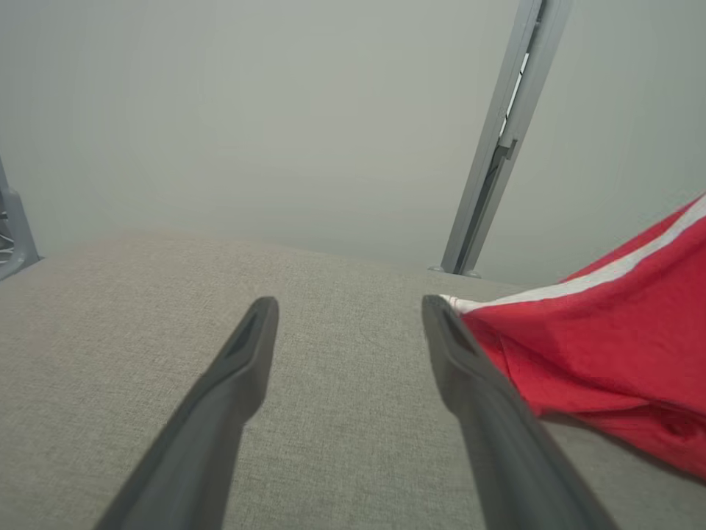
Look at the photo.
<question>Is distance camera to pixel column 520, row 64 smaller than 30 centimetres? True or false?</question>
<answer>False.</answer>
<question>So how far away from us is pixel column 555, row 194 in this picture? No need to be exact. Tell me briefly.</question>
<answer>66 centimetres from the camera.</answer>
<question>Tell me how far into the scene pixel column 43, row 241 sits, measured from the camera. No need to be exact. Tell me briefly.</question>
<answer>Its depth is about 82 centimetres.</answer>
